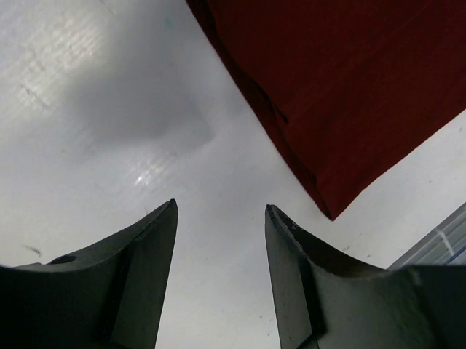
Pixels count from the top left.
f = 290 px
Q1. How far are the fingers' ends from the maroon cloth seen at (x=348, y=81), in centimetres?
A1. 14.3

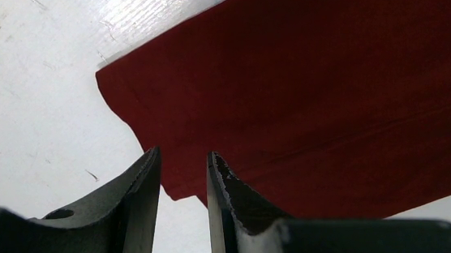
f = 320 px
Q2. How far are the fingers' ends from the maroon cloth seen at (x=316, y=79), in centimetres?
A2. 11.3

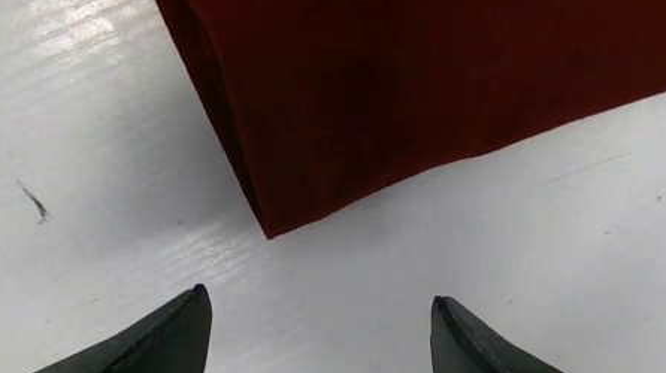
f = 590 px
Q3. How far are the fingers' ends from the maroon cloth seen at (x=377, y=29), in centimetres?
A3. 8.1

